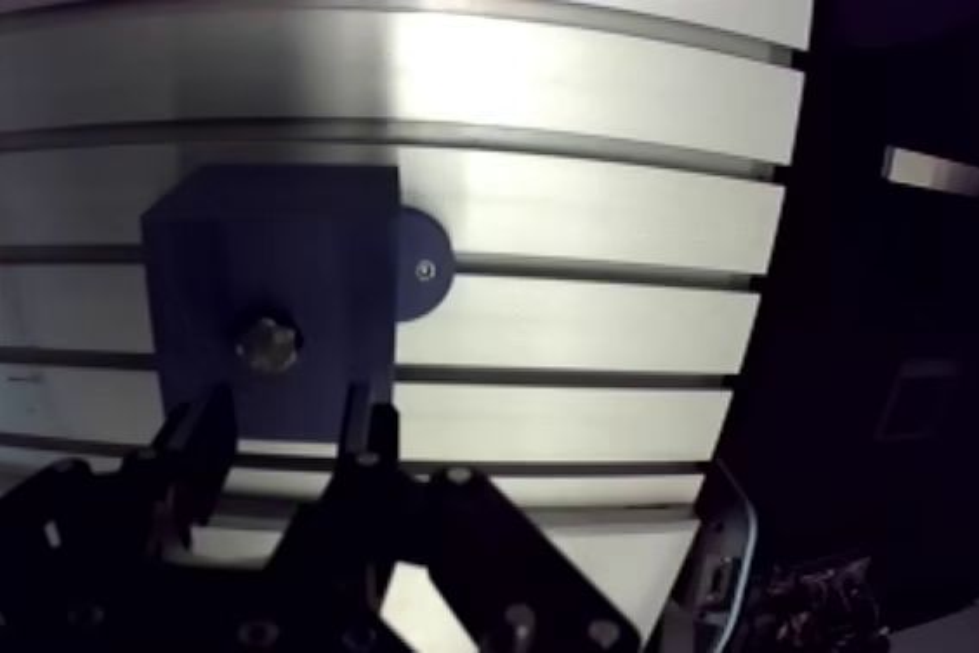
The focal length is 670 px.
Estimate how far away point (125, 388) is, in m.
0.28
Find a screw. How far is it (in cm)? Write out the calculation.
Location: (271, 341)
Edge pixels: (251, 327), (290, 366)
Size in pixels = √((290 - 251)² + (366 - 327)²) = 55 px
True size ≈ 1.6 cm
Depth = focal length × true size / size in pixels = 670 × 1.6 / 55 = 19.5 cm
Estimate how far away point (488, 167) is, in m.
0.24
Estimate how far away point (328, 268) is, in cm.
18.5
